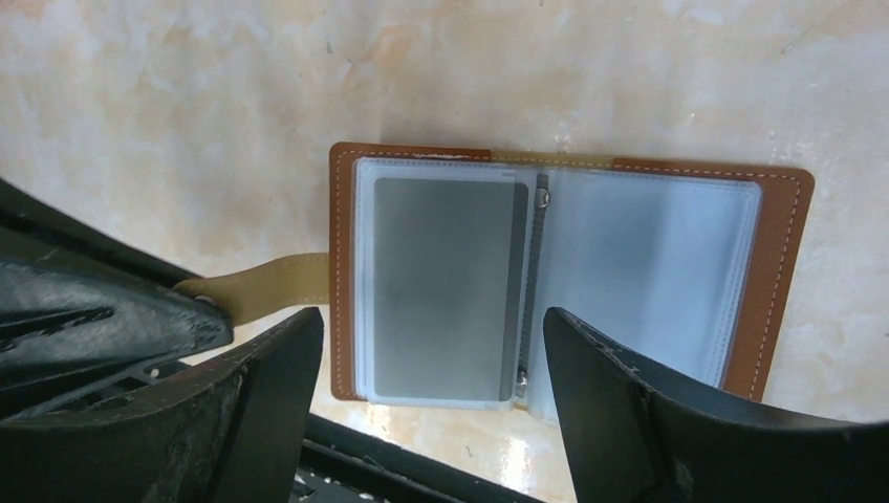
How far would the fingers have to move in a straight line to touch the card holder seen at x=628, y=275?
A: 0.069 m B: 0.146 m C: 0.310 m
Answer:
A
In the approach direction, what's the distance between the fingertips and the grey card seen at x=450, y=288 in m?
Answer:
0.017 m
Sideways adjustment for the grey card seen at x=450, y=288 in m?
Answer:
Right: 0.006 m
